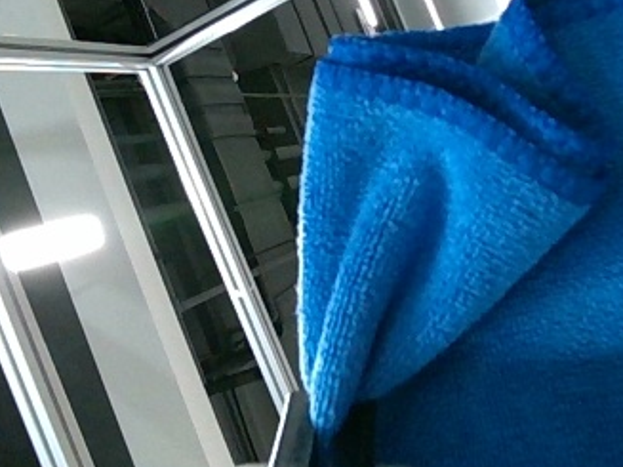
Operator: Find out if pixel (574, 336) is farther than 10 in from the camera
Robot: nope
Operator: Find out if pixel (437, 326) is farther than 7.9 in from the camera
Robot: nope
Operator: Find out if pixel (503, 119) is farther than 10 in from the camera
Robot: nope
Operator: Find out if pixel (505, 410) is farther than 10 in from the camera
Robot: nope
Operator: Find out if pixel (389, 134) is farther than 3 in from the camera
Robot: yep
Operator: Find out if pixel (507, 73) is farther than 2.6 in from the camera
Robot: yep
